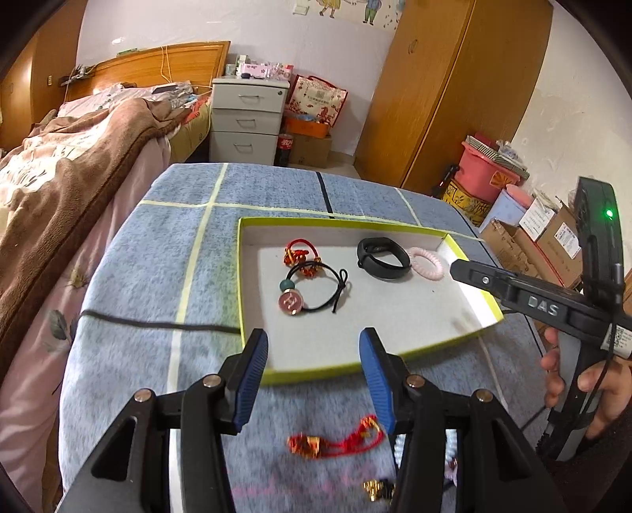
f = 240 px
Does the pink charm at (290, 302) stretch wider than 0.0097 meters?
yes
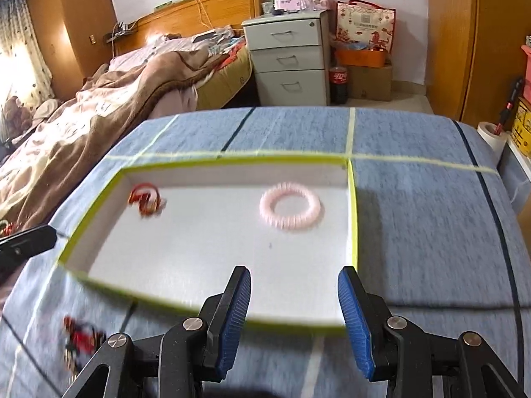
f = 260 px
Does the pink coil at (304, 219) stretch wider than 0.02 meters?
yes
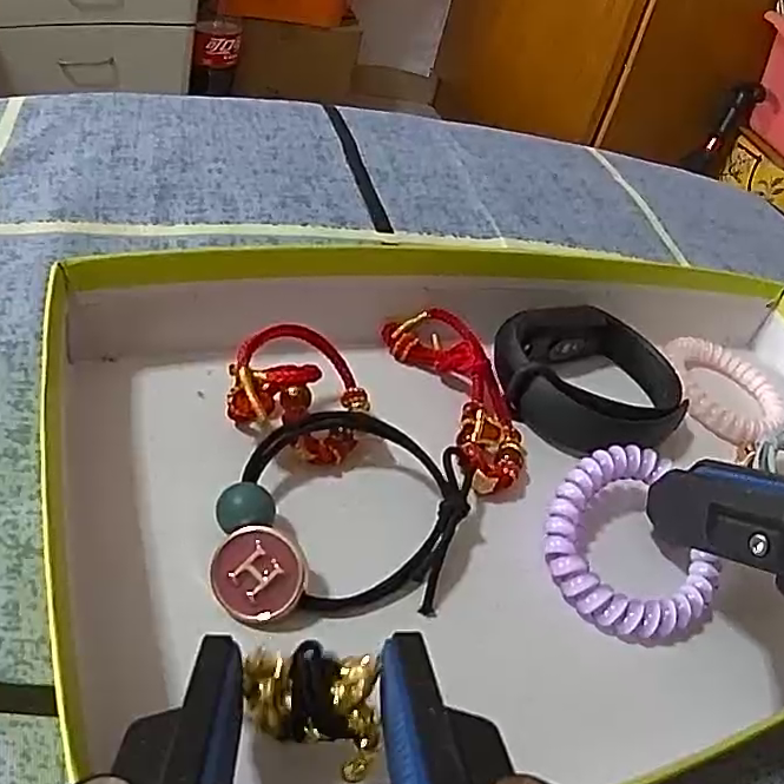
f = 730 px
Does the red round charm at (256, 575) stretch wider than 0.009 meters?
yes
